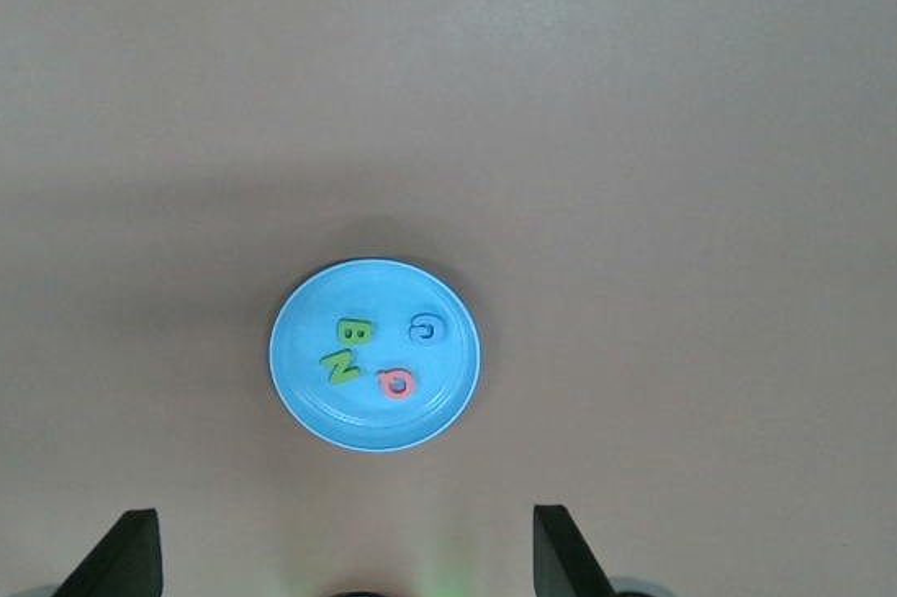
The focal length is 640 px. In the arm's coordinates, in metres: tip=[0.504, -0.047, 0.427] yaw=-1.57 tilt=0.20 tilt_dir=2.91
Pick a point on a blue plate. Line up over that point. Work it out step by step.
Blue plate: at (385, 301)
Spot straight below the gripper: (392, 209)
Offset right in the picture ≈ -0.007 m
Offset up in the picture ≈ -0.086 m
Picture right, in the arm's axes = (cos(yaw), sin(yaw)) = (cos(-1.57), sin(-1.57)) = (0.001, -1.000)
Picture up, in the arm's axes = (-sin(yaw), cos(yaw)) = (1.000, 0.001)
Move = offset right × picture right + offset up × picture up = -0.007 × (0.001, -1.000) + (-0.086) × (1.000, 0.001) = (-0.086, 0.007) m
Target = tip + move = (0.504, -0.047) + (-0.086, 0.007) = (0.418, -0.040) m
Distance to move = √((-0.086)² + 0.007²) = 0.086 m
Lined up before the move (within 0.02 m)? 0.086 ≥ 0.02, so no
